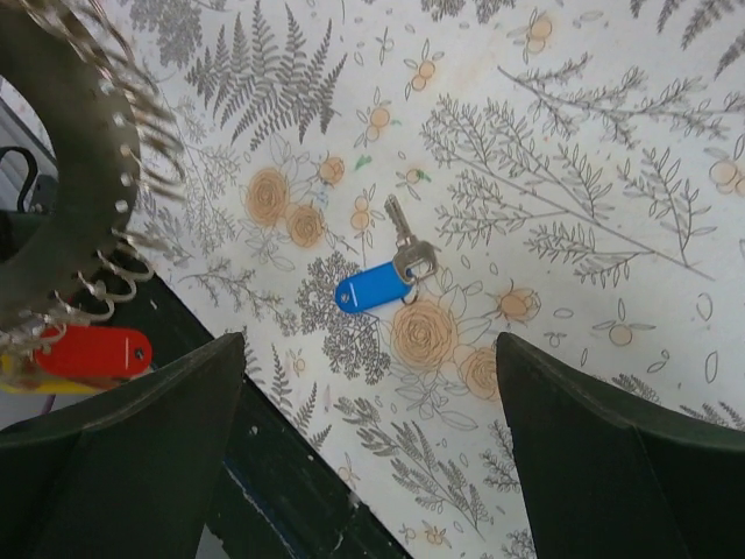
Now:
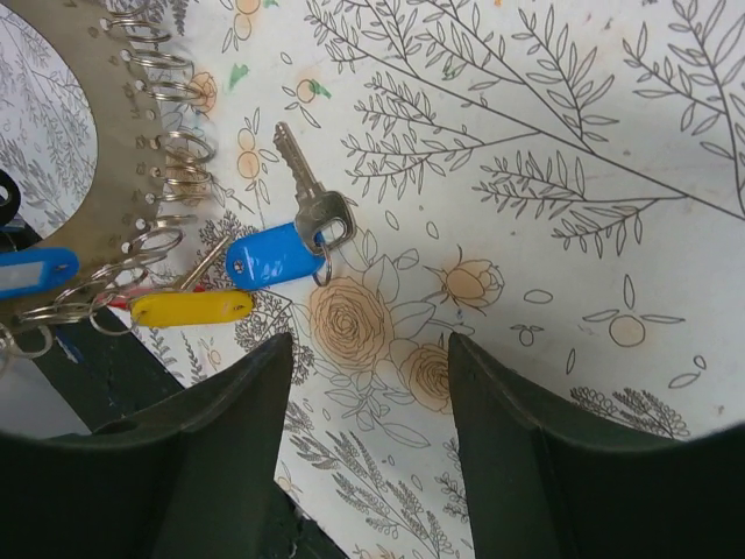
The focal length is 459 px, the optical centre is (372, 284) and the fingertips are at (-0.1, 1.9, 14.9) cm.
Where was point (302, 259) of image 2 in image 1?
[396, 287]
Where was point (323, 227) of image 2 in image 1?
[412, 265]
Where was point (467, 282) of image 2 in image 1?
[515, 303]
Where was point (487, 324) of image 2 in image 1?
[527, 332]
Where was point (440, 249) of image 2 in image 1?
[498, 281]
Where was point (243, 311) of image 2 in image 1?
[334, 326]
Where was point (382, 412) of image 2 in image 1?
[441, 403]
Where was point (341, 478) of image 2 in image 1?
[398, 462]
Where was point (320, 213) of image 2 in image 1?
[413, 255]
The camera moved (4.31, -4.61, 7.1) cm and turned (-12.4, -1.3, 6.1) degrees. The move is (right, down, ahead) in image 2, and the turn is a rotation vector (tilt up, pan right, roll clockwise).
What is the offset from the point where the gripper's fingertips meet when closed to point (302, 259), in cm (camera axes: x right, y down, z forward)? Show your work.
In image 1: (396, 287)
Lens distortion: small
Corrected for the turn = (396, 287) rotated by (12.4, 1.3, -6.1) degrees = (402, 183)
Disparity in x = 402 - 302 = 100 px
Pixels from centre = 402 - 372 = 30 px
Depth = (focal length * move right - pixels from centre * move ahead) / disparity = (459 * 4.31 - 30 * 7.1) / 100 = (1978.29 - 213) / 100 = 1765.29 / 100 = 17.7 cm
Right of the camera = (x - centre x) * depth / focal length = (302 - 372) * 17.7 / 459 = -2.7 cm
Down from the camera = (y - centre y) * depth / focal length = (259 - 284) * 17.7 / 459 = -1.0 cm
Offset = (right, down, depth) - fingertips = (-2.7, -1.0, 17.7) - (-0.1, 1.9, 14.9) = (-2.6, -2.9, 2.8) cm
If I closed now, would that point be between the fingertips? no
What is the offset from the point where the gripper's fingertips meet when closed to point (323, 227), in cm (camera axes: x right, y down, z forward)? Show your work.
In image 1: (412, 265)
Lens distortion: small
Corrected for the turn = (412, 265) rotated by (12.4, 1.3, -6.1) degrees = (416, 158)
Disparity in x = 416 - 323 = 93 px
Pixels from centre = 416 - 372 = 44 px
Depth = (focal length * move right - pixels from centre * move ahead) / disparity = (459 * 4.31 - 44 * 7.1) / 93 = (1978.29 - 312.4) / 93 = 1665.89 / 93 = 17.9 cm
Right of the camera = (x - centre x) * depth / focal length = (323 - 372) * 17.9 / 459 = -1.9 cm
Down from the camera = (y - centre y) * depth / focal length = (227 - 284) * 17.9 / 459 = -2.2 cm
Offset = (right, down, depth) - fingertips = (-1.9, -2.2, 17.9) - (-0.1, 1.9, 14.9) = (-1.8, -4.1, 3.0) cm
If I closed now, would that point be between the fingertips? no
